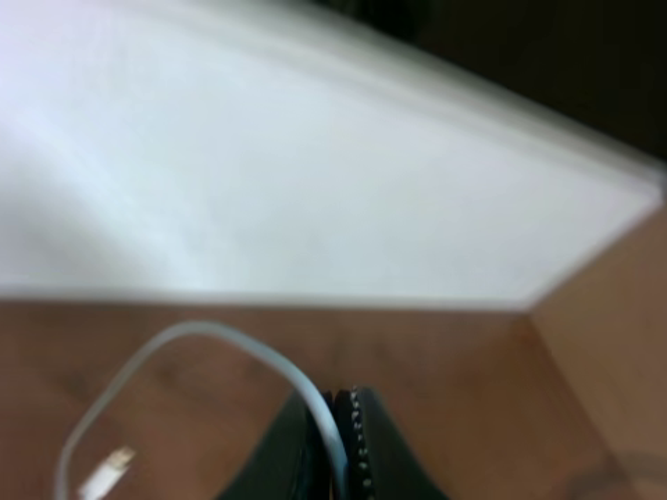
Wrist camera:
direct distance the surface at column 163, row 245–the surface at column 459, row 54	38.4 cm
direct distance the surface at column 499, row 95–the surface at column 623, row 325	57.2 cm
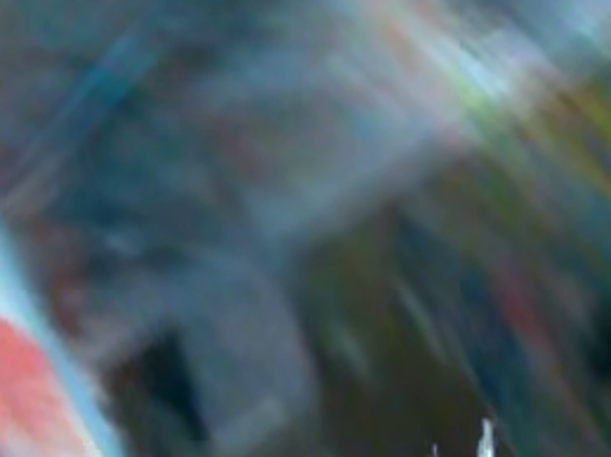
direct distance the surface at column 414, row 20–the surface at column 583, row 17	19.3 cm
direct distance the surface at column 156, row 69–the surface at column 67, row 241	30.3 cm
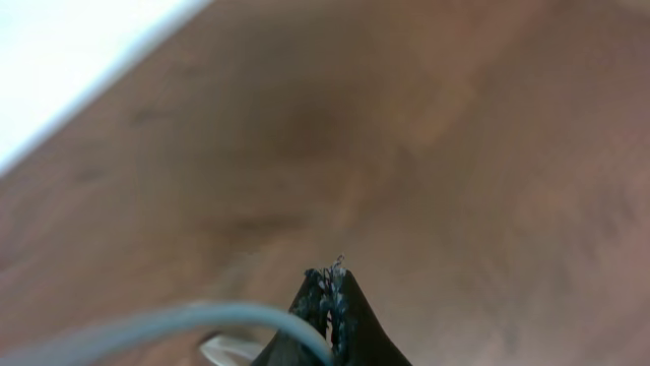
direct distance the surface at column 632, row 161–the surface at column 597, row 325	15.3 cm
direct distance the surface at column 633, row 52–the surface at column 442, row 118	19.9 cm
